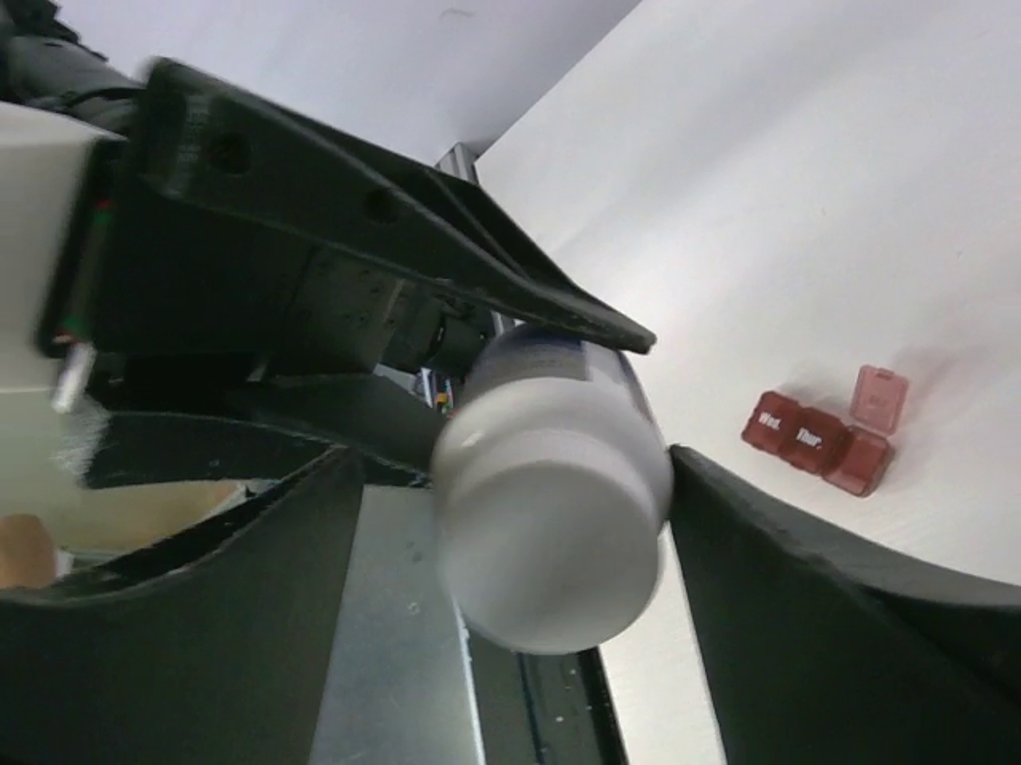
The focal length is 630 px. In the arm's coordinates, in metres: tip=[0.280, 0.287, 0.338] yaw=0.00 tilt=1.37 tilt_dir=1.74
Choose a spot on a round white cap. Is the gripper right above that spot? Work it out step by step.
Round white cap: pixel (547, 517)
Going straight down, the gripper lands at: (868, 574)
Error right in the picture: about 0.030 m (as if seen from straight overhead; perspective puts the point's pixel left of the landing spot)
Error up in the picture: about -0.023 m (as if seen from straight overhead; perspective puts the point's pixel above the landing spot)
Picture right, in the arm's axes = (cos(yaw), sin(yaw)) = (cos(0.00), sin(0.00)) = (1.000, 0.000)
Picture up, in the arm's axes = (-sin(yaw), cos(yaw)) = (0.000, 1.000)
Move = error right * picture right + error up * picture up = 0.030 * (1.000, 0.000) + (-0.023) * (0.000, 1.000) = (0.030, -0.023) m
New position = tip + move = (0.280, 0.287) + (0.030, -0.023) = (0.310, 0.264) m
Length of the move = sqrt(0.030^2 + (-0.023)^2) = 0.038 m
Lined up (within 0.02 m)? 0.038 >= 0.02, so no
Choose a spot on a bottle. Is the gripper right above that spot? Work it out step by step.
Bottle: pixel (551, 462)
Going straight down, the gripper lands at: (868, 574)
Error right in the picture: about 0.034 m (as if seen from straight overhead; perspective puts the point's pixel left of the landing spot)
Error up in the picture: about -0.015 m (as if seen from straight overhead; perspective puts the point's pixel above the landing spot)
Picture right, in the arm's axes = (cos(yaw), sin(yaw)) = (cos(0.00), sin(0.00)) = (1.000, 0.000)
Picture up, in the arm's axes = (-sin(yaw), cos(yaw)) = (0.000, 1.000)
Move = error right * picture right + error up * picture up = 0.034 * (1.000, 0.000) + (-0.015) * (0.000, 1.000) = (0.034, -0.015) m
New position = tip + move = (0.280, 0.287) + (0.034, -0.015) = (0.314, 0.272) m
Length of the move = sqrt(0.034^2 + (-0.015)^2) = 0.037 m
Lined up (within 0.02 m)? 0.037 >= 0.02, so no
